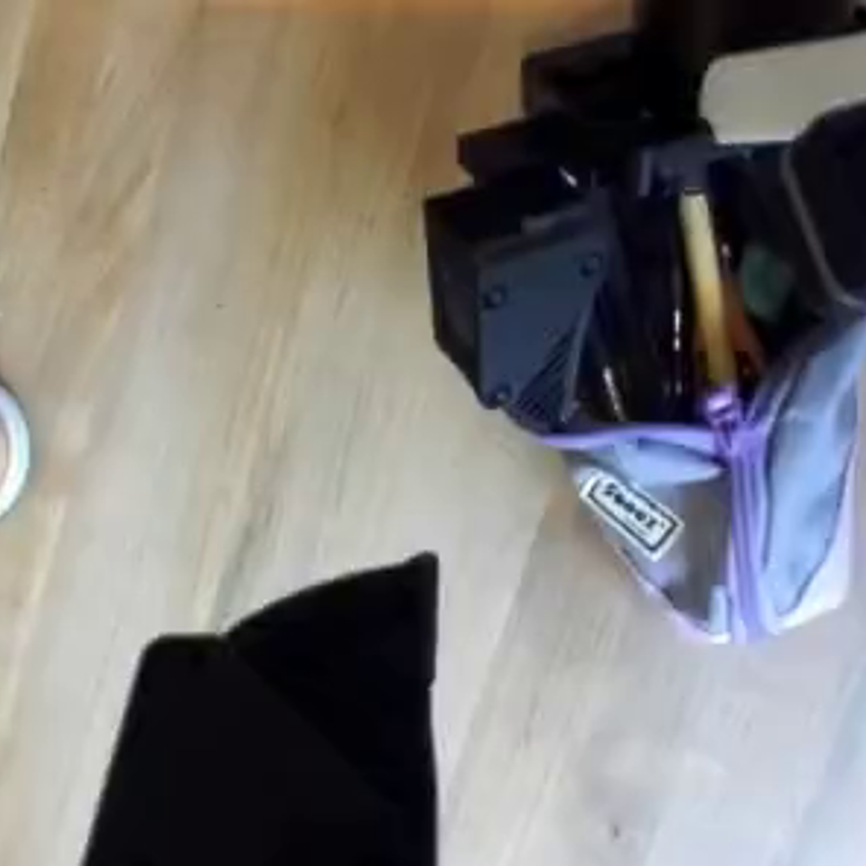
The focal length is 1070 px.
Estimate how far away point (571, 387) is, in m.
0.339
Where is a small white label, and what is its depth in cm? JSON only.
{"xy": [642, 522], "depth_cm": 39.0}
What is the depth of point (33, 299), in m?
0.537
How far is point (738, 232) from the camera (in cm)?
35.5
